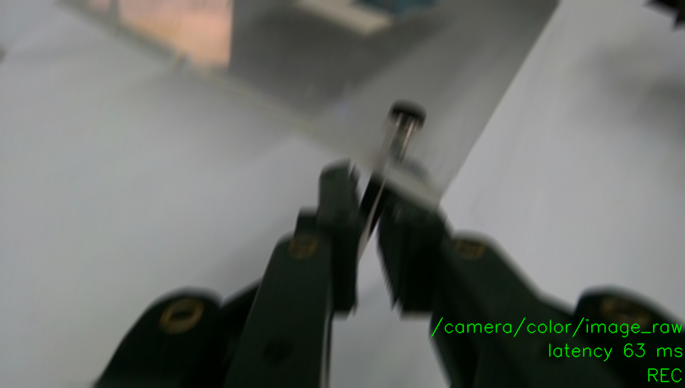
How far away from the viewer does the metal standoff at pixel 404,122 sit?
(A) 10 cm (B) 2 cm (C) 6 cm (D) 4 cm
A
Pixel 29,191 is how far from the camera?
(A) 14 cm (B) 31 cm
A
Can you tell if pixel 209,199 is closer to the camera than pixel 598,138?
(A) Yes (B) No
A
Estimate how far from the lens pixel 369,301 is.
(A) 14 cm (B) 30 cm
A
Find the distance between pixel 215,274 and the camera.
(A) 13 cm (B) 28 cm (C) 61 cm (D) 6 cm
A
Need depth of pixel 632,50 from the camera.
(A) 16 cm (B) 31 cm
B
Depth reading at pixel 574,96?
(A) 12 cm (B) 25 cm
B
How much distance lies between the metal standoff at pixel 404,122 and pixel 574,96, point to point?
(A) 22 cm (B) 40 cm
A
